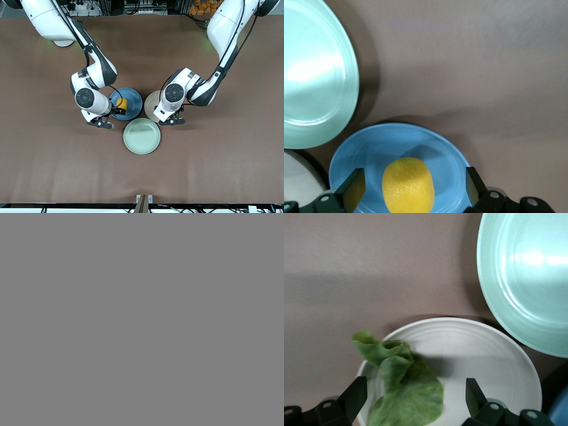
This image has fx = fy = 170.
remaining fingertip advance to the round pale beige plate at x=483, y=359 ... 2.5 centimeters
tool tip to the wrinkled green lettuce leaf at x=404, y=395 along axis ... 2.6 centimeters
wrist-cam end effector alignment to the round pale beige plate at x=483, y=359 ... Right: 7.2 centimeters / up: 1.8 centimeters
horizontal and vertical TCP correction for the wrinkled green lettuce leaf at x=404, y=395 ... Left: 1.5 centimeters / down: 2.4 centimeters
